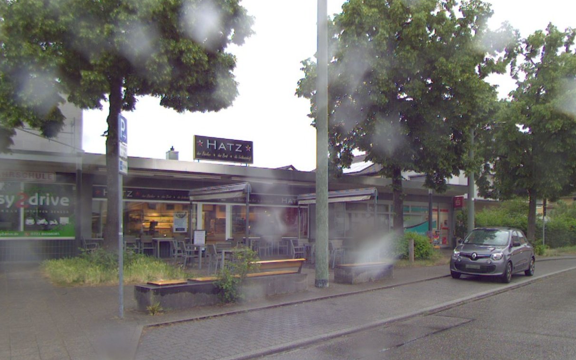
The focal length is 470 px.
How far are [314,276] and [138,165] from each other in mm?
10175

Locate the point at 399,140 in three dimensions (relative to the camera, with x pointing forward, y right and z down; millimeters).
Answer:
(19525, 4622, -1533)

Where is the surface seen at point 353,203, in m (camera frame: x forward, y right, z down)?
(29.49, 4.14, 1.46)

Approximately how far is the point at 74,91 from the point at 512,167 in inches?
862

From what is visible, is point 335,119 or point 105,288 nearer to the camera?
point 105,288

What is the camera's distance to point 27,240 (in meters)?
17.6

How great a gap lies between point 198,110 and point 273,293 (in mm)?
7457

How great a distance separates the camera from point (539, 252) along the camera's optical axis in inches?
934

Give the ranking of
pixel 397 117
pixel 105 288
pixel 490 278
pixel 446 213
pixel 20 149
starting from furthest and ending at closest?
pixel 446 213
pixel 397 117
pixel 20 149
pixel 490 278
pixel 105 288

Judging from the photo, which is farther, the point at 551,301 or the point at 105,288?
the point at 105,288

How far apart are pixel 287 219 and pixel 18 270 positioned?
48.3 feet

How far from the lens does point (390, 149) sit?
2030cm

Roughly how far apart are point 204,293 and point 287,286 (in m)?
2.25

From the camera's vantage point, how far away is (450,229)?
1176 inches

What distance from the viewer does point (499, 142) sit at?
24.1m

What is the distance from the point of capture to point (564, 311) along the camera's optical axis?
27.3 feet

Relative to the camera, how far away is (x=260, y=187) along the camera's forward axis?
22.9m

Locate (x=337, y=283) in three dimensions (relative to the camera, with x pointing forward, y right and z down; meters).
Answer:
(11.71, 1.25, 2.52)

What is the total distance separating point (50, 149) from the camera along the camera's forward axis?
665 inches

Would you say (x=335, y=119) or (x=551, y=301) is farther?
(x=335, y=119)

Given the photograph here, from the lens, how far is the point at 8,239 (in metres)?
17.2

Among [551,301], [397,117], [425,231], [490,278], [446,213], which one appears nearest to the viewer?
[551,301]

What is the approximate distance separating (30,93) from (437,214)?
25.4 m
